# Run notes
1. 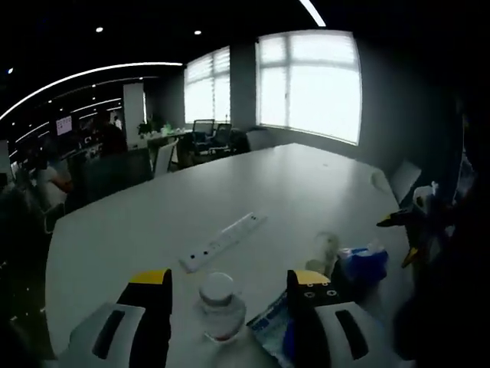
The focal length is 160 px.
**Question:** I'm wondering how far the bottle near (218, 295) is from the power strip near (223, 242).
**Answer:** 28.7 centimetres

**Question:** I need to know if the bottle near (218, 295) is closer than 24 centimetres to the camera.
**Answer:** yes

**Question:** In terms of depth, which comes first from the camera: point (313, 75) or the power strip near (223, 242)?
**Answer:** the power strip near (223, 242)

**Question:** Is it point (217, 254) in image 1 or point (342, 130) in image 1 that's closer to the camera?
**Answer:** point (217, 254) in image 1

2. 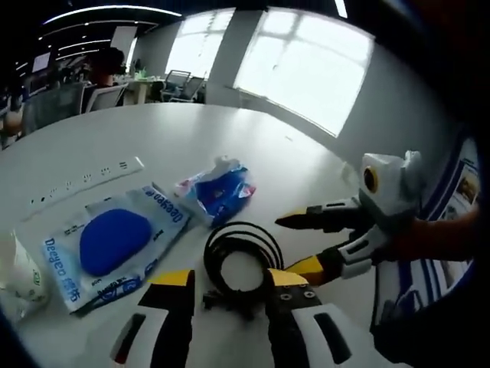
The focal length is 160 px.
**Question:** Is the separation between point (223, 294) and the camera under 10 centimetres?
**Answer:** no

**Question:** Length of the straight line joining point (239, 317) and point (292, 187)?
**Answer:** 31.0 centimetres

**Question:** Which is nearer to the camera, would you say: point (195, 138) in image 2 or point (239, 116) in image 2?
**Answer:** point (195, 138) in image 2

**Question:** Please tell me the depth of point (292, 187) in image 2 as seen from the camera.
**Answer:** 38.0 centimetres

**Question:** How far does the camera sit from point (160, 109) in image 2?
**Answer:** 57.2 centimetres

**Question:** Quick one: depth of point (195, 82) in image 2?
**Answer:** 205.0 centimetres

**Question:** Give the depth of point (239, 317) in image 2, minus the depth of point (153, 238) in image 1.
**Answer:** -27.0 centimetres

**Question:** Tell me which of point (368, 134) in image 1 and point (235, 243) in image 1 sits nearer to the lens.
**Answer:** point (235, 243) in image 1

